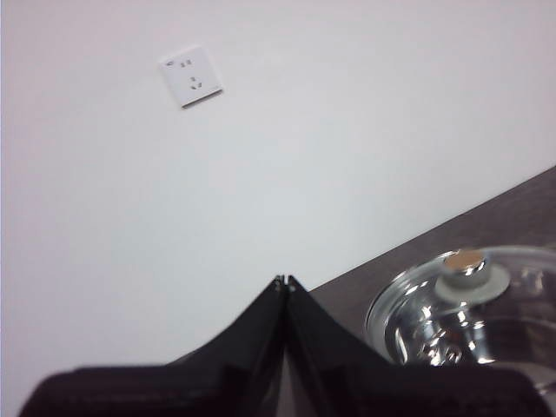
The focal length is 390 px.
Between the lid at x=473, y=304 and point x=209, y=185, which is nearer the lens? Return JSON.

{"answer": "lid at x=473, y=304"}

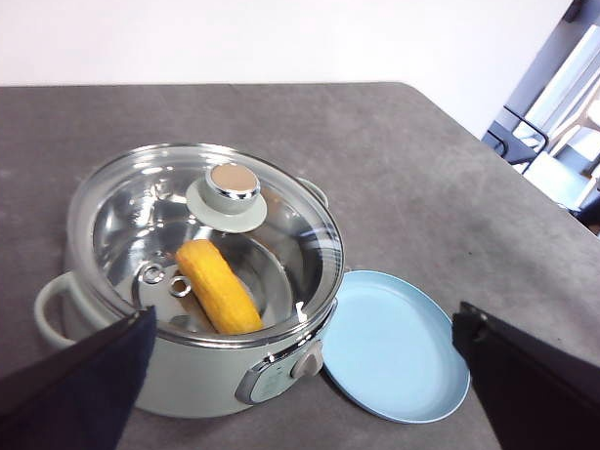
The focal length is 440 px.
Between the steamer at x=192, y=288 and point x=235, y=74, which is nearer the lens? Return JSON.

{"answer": "steamer at x=192, y=288"}

